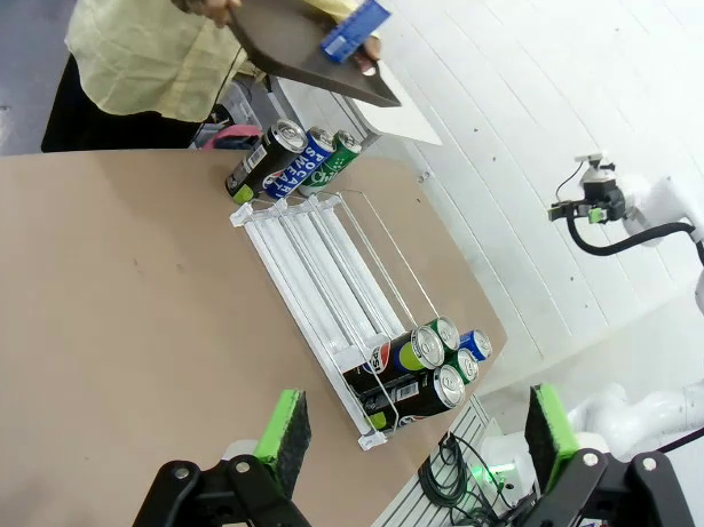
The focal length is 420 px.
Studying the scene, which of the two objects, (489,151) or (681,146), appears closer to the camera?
(681,146)

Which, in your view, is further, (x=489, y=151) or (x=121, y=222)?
(x=489, y=151)

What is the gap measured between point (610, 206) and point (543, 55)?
1.371m

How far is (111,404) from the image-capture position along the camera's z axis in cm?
33.8

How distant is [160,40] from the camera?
55.7cm

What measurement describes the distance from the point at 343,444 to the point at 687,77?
201.4cm

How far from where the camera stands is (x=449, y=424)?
69.9 centimetres

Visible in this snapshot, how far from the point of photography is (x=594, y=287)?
1.696 metres

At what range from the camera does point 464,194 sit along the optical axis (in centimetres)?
201.5

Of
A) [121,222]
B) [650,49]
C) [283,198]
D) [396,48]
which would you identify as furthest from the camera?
[396,48]

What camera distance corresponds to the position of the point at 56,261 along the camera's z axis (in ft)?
1.176

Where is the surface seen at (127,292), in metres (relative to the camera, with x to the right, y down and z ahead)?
(-0.245, 0.031, 0.408)

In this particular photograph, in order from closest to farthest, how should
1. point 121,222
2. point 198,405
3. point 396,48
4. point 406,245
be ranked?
point 198,405 → point 121,222 → point 406,245 → point 396,48

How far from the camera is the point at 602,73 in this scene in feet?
4.943

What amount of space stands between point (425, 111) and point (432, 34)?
1.396ft

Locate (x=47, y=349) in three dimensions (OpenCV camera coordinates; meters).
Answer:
(-0.289, 0.080, 0.313)

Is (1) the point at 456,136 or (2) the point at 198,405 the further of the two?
(1) the point at 456,136

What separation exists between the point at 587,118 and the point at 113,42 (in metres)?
1.820

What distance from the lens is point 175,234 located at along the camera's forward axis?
1.613 feet

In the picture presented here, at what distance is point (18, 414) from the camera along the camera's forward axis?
26.3 cm

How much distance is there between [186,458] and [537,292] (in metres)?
1.851

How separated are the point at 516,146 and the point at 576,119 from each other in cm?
32.2

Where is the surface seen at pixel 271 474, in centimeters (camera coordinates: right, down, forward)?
(-2.1, 5.6, 9.9)
